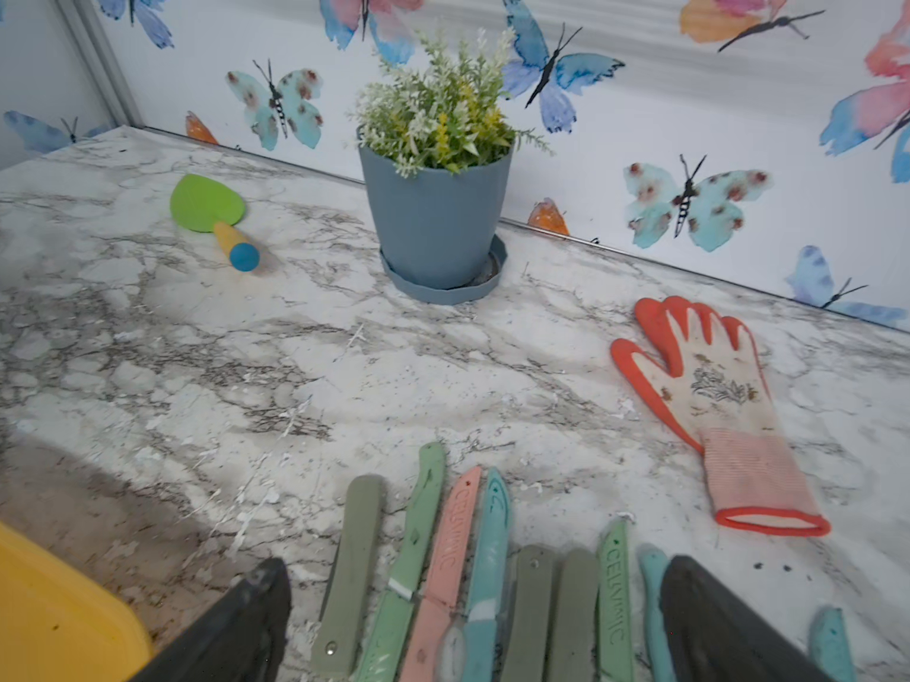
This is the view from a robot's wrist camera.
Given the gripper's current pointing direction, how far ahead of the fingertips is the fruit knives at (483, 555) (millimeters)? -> Roughly 104 millimeters.
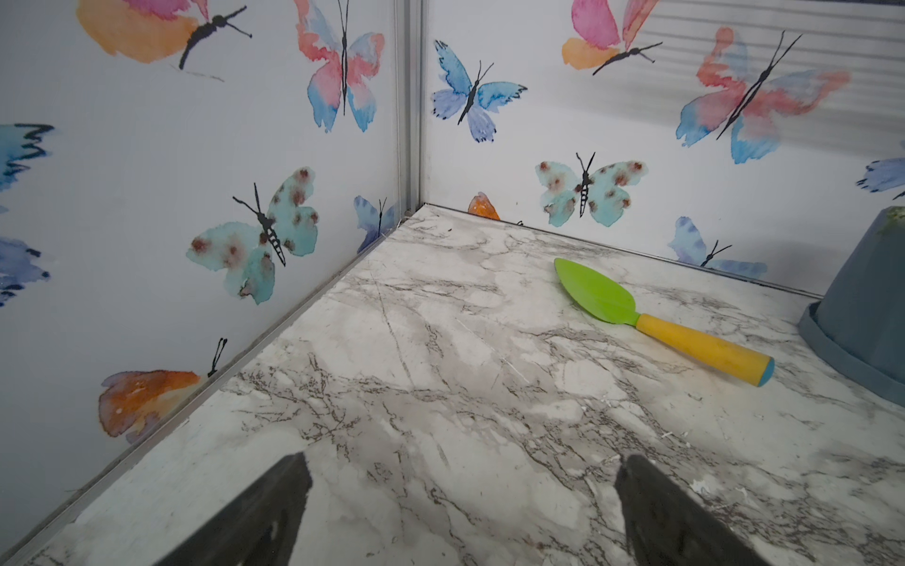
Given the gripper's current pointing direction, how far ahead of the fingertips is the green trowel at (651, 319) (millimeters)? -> Roughly 204 millimeters.
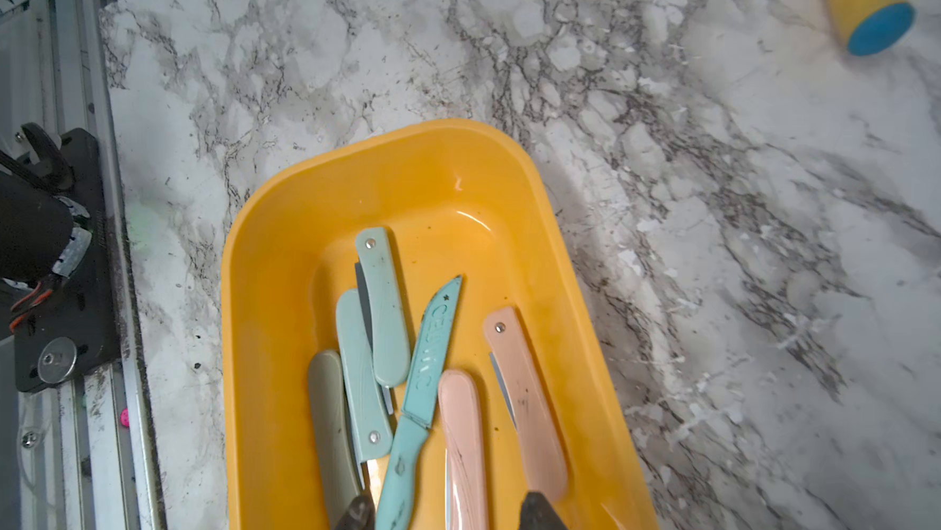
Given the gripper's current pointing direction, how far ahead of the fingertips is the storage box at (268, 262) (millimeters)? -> Roughly 135 millimeters.
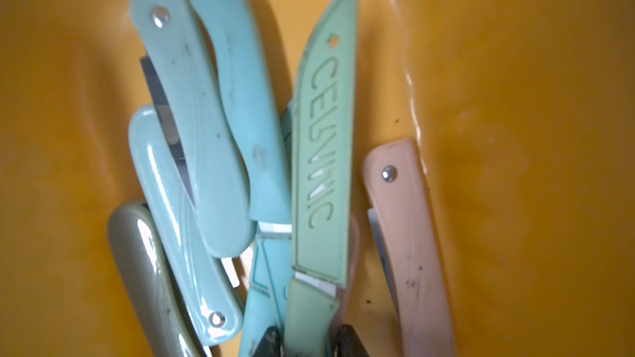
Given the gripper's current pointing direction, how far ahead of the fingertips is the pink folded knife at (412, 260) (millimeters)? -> Roughly 11 millimeters.
